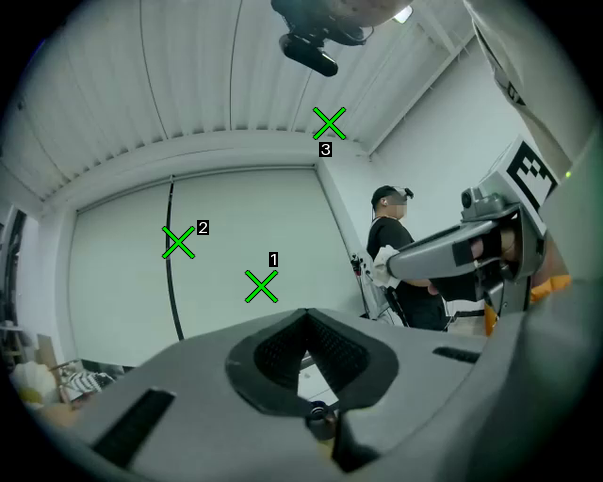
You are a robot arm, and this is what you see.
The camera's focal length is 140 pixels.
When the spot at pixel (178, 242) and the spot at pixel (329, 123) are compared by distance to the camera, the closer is the spot at pixel (178, 242).
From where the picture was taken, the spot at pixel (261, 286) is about 116 cm away.
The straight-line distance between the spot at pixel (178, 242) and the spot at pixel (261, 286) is 88 cm.
